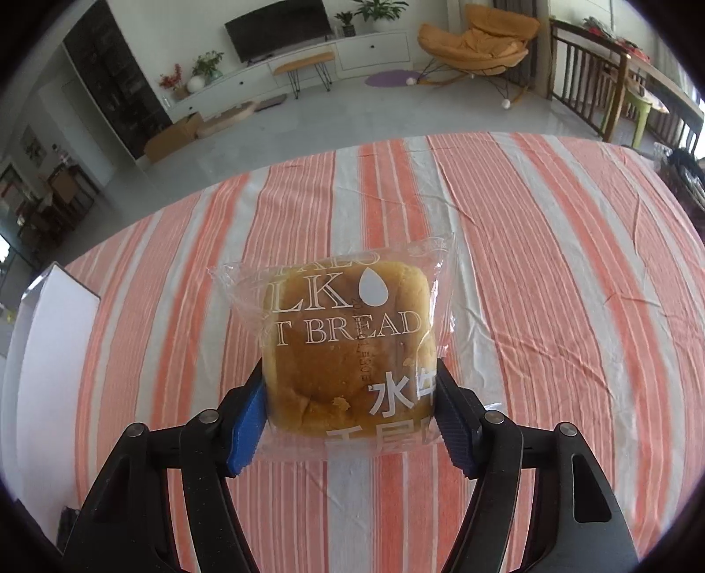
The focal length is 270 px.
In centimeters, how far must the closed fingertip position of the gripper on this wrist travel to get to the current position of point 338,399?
4.1

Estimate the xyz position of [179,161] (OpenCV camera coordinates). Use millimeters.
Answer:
(-1488, -1135, 1842)

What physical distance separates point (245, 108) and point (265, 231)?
2.367 m

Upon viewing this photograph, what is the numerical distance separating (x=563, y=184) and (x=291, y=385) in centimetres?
30.0

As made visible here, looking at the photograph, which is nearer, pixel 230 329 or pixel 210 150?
pixel 230 329

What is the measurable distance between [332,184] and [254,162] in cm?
141.8

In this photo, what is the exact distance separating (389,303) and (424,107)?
169.2cm

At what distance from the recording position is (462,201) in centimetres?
21.2

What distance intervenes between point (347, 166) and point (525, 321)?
226 millimetres

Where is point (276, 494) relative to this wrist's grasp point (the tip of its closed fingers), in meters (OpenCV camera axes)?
(-0.047, 0.092, 0.003)

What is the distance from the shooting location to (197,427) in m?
0.065

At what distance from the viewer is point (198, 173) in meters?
1.575

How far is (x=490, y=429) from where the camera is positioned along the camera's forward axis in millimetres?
66

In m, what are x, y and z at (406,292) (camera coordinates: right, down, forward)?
(0.021, 0.000, 0.095)

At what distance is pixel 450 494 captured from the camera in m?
0.113

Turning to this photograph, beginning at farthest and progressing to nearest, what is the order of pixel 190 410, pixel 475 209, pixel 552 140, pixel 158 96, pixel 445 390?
1. pixel 158 96
2. pixel 552 140
3. pixel 475 209
4. pixel 190 410
5. pixel 445 390

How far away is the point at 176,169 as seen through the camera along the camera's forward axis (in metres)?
1.775

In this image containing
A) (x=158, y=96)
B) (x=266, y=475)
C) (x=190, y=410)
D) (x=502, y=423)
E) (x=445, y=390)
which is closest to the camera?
(x=502, y=423)

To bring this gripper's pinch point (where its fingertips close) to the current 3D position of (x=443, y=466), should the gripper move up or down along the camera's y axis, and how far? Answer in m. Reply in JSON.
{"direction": "down", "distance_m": 0.062}

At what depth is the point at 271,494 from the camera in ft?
0.433

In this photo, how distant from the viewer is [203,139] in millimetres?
1917

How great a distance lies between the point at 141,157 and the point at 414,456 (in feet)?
12.100

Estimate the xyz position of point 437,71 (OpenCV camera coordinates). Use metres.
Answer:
(0.656, -1.637, 1.445)

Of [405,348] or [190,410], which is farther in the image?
[190,410]

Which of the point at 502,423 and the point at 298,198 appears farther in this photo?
the point at 298,198

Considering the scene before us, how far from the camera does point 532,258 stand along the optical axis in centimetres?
17.2

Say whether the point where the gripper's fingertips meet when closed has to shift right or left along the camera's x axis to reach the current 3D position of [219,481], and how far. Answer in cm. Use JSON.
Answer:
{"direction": "left", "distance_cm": 3.2}
